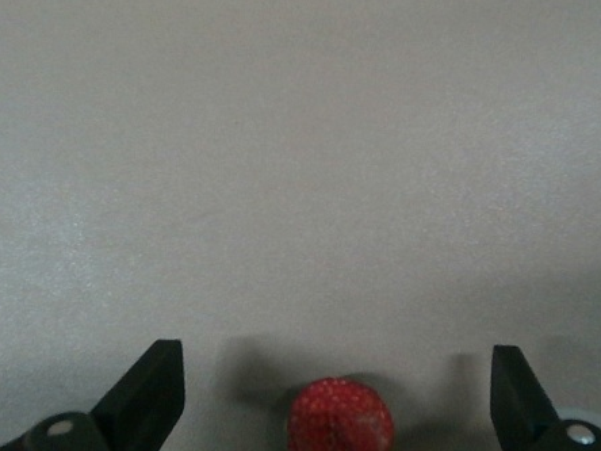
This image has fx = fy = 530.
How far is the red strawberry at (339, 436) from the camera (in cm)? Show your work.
True span ≈ 2.9 cm
Edges: (288, 436), (393, 436)
Apparent span = 393 - 288 = 105 px
Distance = focal length × true span / apparent span = 530 × 2.9 / 105 = 14.6 cm
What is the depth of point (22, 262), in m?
0.168
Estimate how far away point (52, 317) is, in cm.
16.4
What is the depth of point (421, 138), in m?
0.178
